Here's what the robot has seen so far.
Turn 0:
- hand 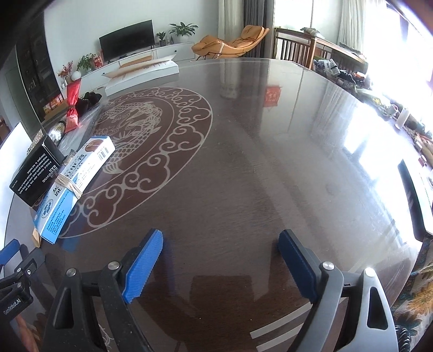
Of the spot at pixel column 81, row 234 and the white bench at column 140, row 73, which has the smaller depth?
In the depth comparison of the spot at pixel column 81, row 234 and the white bench at column 140, row 73, the closer one is the spot at pixel column 81, row 234.
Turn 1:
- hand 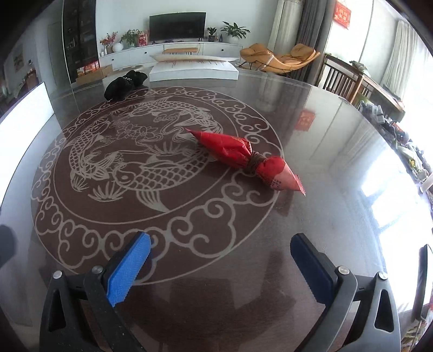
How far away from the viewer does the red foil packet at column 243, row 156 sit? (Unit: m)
The z-distance from the camera to the red foil packet at column 243, row 156 is 0.152 m.
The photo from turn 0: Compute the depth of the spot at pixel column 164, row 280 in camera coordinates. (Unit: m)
Measured from the camera, the spot at pixel column 164, row 280 is 0.103 m away.
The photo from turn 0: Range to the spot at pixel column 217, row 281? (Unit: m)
The picture puts the spot at pixel column 217, row 281 at a depth of 0.104 m.
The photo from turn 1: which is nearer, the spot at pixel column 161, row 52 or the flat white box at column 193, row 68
Comparing the spot at pixel column 161, row 52 with the flat white box at column 193, row 68, the nearer to the camera is the flat white box at column 193, row 68.
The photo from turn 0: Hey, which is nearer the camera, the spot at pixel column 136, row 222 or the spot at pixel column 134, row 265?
Between the spot at pixel column 136, row 222 and the spot at pixel column 134, row 265, the one more in the foreground is the spot at pixel column 134, row 265.
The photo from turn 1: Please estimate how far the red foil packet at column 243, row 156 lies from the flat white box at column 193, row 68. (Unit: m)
A string stretched from the red foil packet at column 243, row 156 to the flat white box at column 193, row 68 would measure 0.295 m.
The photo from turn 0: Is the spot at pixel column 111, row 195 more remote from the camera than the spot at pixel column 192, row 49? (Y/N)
N.
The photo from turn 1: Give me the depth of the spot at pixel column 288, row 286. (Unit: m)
Measured from the camera, the spot at pixel column 288, row 286 is 0.103 m away.
